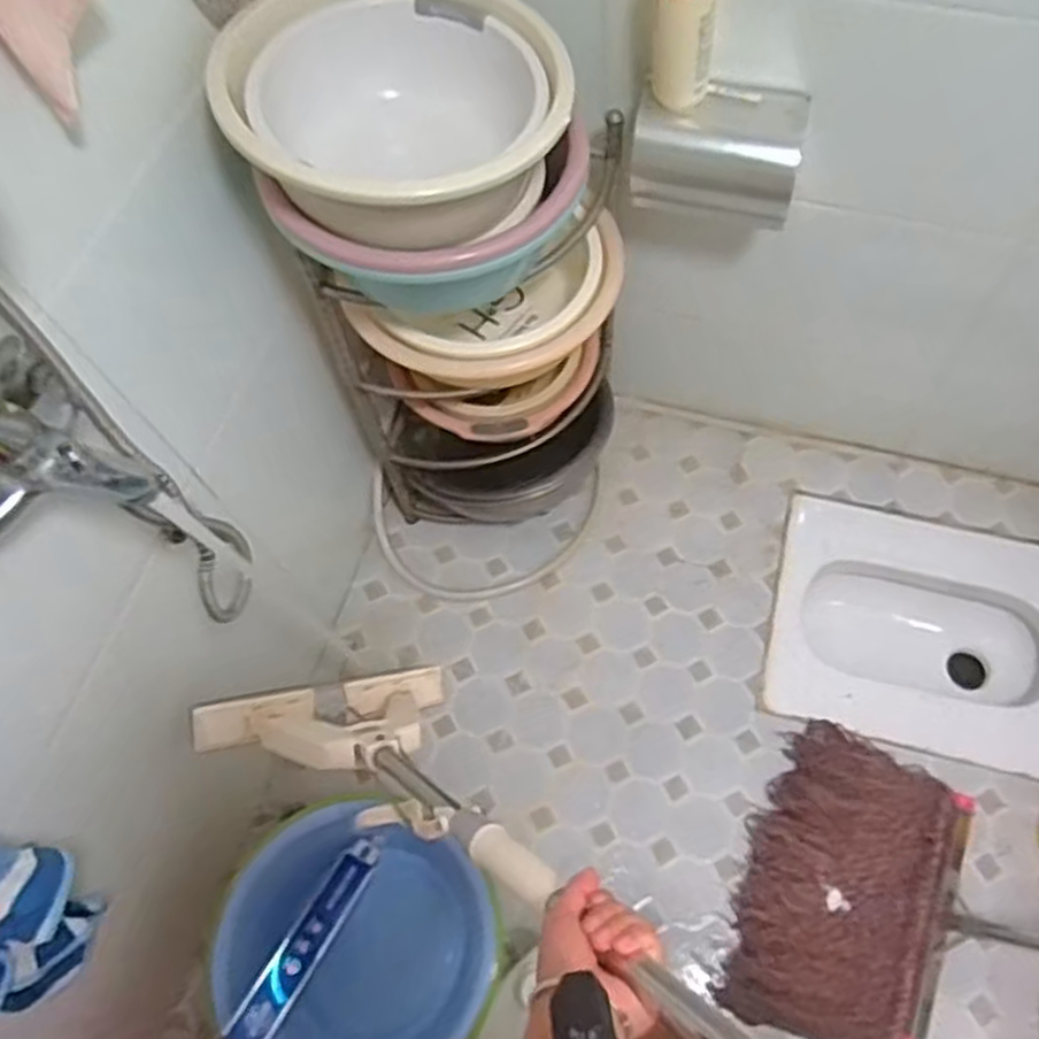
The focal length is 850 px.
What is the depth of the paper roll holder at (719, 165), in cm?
104.8
